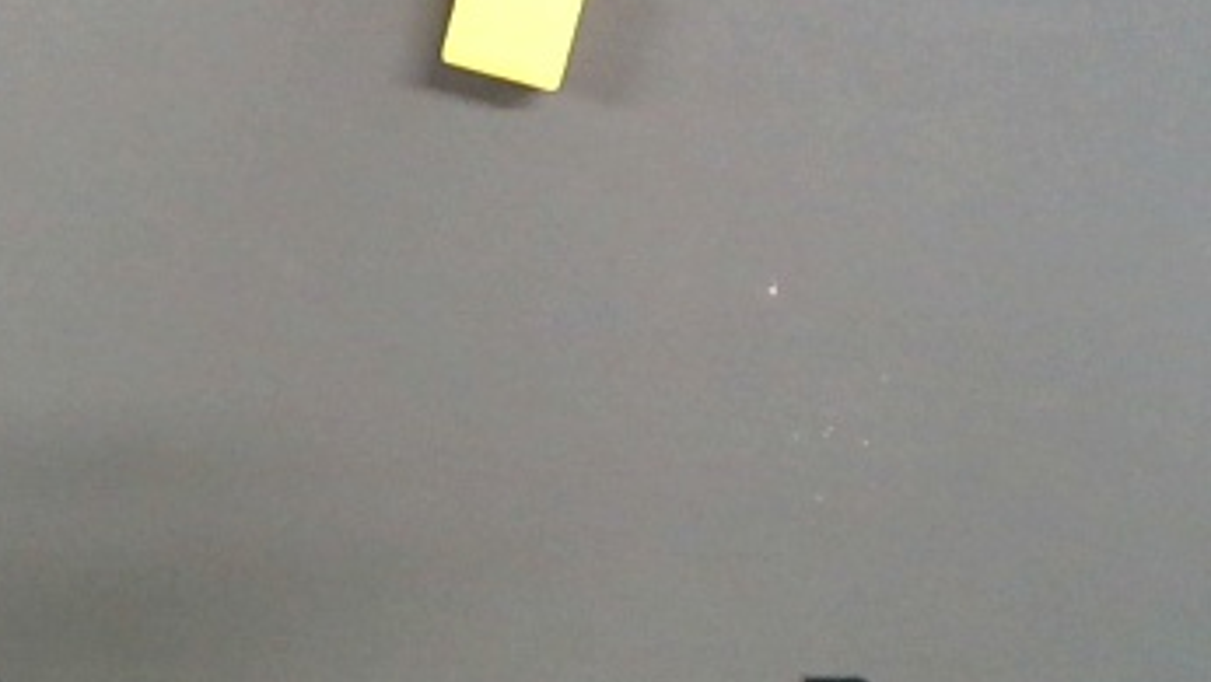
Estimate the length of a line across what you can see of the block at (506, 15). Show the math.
True span ≈ 5.0 cm
Opposite edges: (457, 3), (576, 33)
Span in pixels = sqrt((576 - 457)^2 + (33 - 3)^2) = 123 px
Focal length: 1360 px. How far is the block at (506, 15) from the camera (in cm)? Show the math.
Distance = focal length * true span / span in pixels = 1360 * 5.0 / 123 = 55.3 cm
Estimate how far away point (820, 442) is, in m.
0.63
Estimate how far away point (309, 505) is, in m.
0.64
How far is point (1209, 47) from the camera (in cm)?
60.1
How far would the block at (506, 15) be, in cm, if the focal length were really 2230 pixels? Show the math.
Distance = focal length * true span / span in pixels = 2230 * 5.0 / 123 = 90.7 cm
